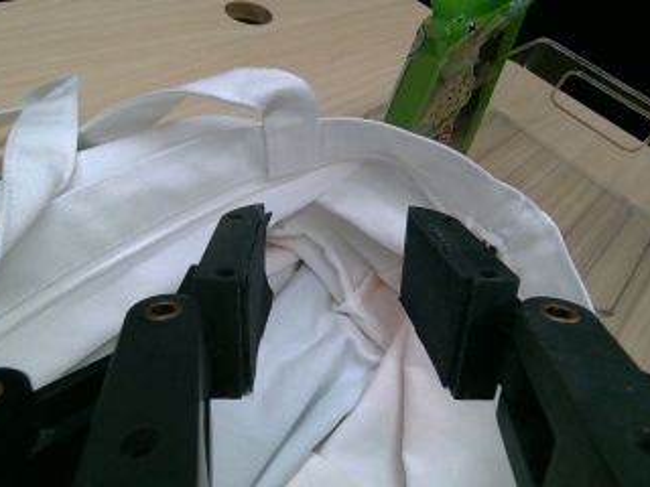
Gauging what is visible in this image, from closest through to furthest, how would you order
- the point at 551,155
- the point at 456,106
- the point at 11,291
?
the point at 11,291
the point at 456,106
the point at 551,155

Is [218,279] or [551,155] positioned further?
[551,155]

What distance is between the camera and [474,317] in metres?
0.08

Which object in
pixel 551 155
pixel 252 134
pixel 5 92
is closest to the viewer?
pixel 252 134

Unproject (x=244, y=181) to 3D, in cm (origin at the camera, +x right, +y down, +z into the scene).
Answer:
(-3.6, -2.8, 19.7)

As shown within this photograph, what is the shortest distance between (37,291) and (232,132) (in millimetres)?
97

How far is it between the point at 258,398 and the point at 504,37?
9.50 inches

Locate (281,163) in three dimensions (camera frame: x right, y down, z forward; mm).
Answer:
(-20, -36, 197)

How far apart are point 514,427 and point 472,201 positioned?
0.14 metres

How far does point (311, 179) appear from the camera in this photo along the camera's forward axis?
0.21m

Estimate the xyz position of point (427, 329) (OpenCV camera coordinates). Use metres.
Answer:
(0.022, 0.019, 0.097)

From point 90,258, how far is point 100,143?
2.16 inches

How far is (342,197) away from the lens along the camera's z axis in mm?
219

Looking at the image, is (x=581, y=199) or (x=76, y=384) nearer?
(x=76, y=384)

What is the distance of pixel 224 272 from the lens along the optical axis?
8.1 cm

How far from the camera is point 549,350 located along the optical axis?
0.07 m

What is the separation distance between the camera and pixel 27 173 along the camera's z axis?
0.15 metres

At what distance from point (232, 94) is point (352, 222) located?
0.08m

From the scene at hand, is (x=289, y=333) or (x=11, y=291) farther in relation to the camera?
(x=289, y=333)

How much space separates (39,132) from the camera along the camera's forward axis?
0.554 feet

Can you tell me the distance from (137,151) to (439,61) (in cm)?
14.4

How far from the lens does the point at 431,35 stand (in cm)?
20.5

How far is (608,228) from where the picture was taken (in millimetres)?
376
